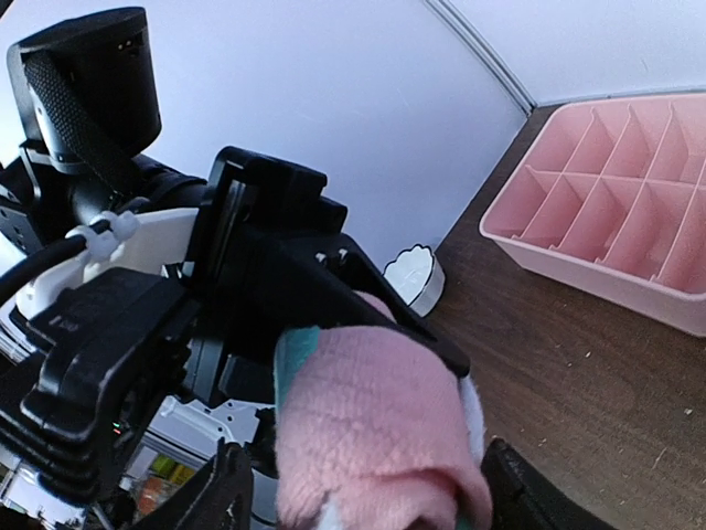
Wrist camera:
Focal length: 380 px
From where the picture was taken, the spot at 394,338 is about 9.8 cm away.
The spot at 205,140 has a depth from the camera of 55.3 cm.
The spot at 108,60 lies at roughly 10.2 cm from the camera.
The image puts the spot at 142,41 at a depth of 11.2 cm.
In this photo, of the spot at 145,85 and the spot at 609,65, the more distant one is the spot at 609,65.
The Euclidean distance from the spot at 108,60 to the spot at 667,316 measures 39.8 cm.
